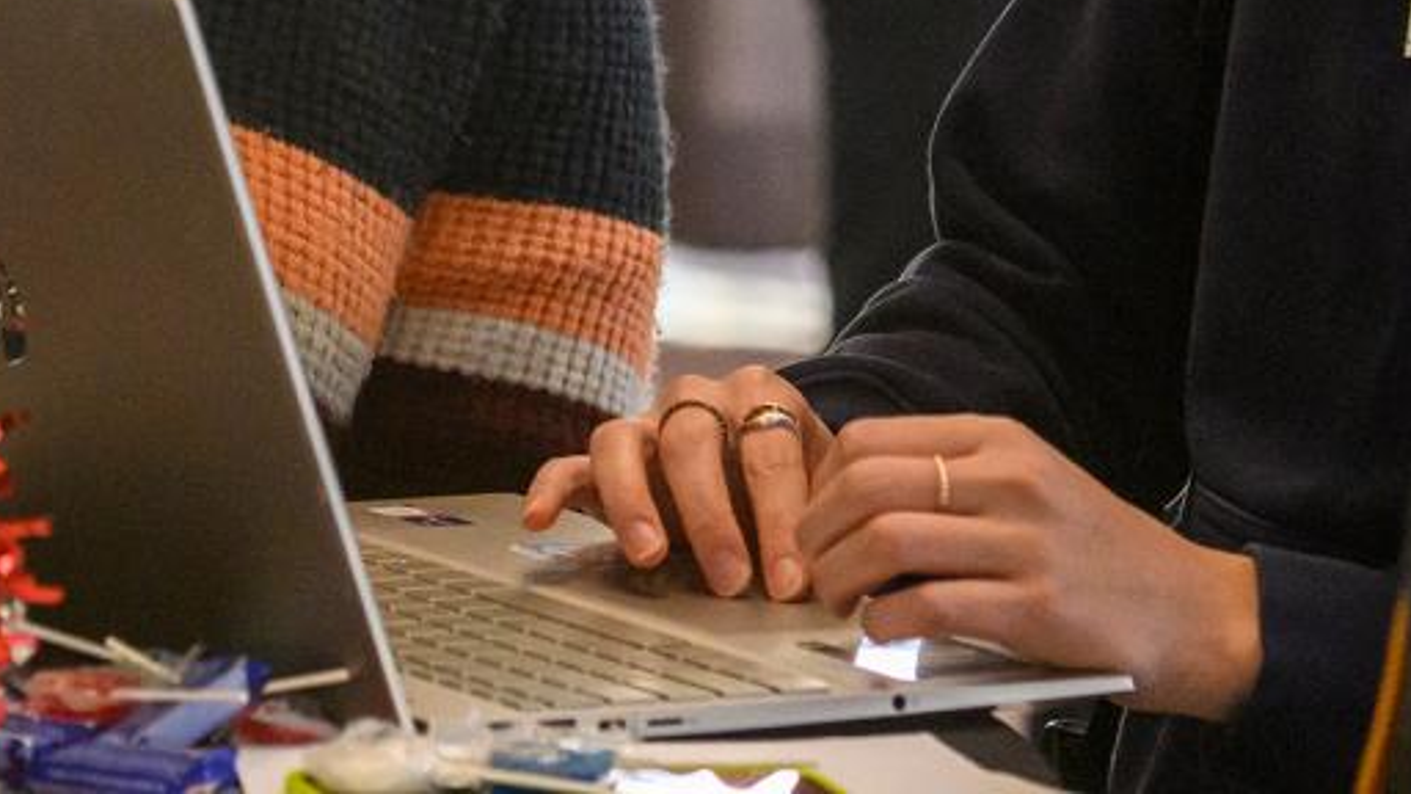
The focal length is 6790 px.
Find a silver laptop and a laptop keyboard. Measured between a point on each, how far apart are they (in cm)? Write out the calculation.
Silver laptop: at (161, 343), depth ≈ 172.4 cm
Laptop keyboard: at (541, 646), depth ≈ 180.6 cm
Offset across the image ≈ 13.4 cm
Depth offset = 180.6 − 172.4 = 8.2 cm
Distance = √(offset across the image² + depth offset²) = √(13.4² + 8.2²) = 15.7 cm
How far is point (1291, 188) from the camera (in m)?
1.960
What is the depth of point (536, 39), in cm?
214.4
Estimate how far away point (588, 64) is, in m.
2.145
